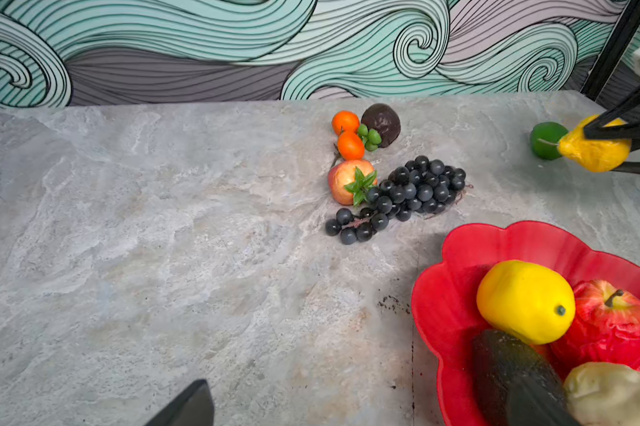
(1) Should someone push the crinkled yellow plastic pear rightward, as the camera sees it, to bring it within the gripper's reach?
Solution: No
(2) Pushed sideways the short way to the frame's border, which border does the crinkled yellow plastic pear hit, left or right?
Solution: Right
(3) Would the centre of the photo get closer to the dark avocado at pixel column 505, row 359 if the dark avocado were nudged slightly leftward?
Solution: Yes
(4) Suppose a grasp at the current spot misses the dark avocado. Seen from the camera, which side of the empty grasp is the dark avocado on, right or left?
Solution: Right
